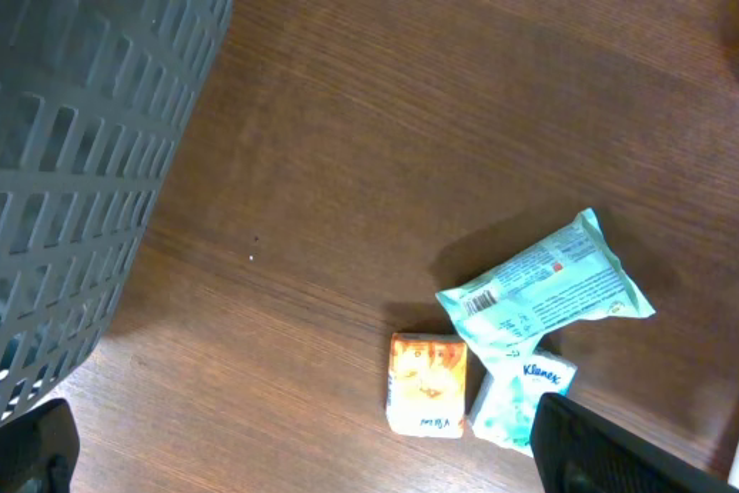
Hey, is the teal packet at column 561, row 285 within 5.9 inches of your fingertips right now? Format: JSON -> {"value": false}
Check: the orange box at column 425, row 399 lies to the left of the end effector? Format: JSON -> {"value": false}
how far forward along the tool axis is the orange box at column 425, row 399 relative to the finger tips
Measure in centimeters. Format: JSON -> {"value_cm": 19.5}
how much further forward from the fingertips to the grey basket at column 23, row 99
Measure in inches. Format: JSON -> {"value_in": 4.1}
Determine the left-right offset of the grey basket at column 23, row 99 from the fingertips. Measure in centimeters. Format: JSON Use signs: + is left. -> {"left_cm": 10.3}
